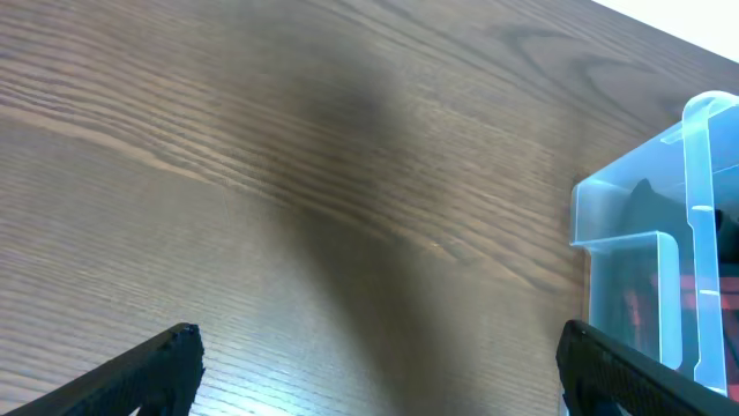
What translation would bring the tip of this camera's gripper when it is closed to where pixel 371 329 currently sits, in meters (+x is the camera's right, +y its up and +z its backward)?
(0.000, -0.062, -0.204)

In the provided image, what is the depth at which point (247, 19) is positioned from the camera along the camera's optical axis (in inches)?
13.65

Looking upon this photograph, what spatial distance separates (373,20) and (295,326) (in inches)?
11.76

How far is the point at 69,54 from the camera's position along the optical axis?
12.02 inches

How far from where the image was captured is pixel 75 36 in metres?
0.310

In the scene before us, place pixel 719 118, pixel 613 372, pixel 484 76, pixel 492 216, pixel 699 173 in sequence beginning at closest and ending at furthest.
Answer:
pixel 613 372 < pixel 699 173 < pixel 719 118 < pixel 492 216 < pixel 484 76

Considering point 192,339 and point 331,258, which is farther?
point 331,258

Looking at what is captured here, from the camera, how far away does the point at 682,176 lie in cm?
24.0

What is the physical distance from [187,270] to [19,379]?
0.121 metres

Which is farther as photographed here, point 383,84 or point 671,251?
point 383,84

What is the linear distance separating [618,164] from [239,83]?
1.103 ft

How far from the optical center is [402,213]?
329mm

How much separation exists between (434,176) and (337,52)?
15.0 cm

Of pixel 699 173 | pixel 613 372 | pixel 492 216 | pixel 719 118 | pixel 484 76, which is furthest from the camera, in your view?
pixel 484 76

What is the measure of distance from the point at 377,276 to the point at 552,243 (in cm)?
17.2

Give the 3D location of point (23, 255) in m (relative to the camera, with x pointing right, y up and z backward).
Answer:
(-0.248, -0.033, -0.264)

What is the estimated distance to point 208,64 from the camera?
0.327 meters

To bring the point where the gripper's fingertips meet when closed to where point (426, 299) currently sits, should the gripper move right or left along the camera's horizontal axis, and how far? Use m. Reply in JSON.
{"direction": "right", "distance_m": 0.047}

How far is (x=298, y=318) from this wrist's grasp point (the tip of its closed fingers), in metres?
0.210

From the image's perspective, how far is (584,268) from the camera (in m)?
0.352

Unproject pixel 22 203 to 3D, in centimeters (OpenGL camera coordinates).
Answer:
(-25.6, 0.4, -27.2)

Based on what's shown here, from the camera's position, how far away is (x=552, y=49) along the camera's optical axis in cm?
41.1

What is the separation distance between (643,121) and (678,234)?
0.762ft

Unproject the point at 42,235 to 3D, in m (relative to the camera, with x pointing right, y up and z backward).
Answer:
(-0.240, -0.019, -0.270)

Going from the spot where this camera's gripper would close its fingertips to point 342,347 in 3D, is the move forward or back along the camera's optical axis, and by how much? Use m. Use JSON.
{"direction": "forward", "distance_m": 0.196}

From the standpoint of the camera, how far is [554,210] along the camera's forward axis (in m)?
0.361

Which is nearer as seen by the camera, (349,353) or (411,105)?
(349,353)
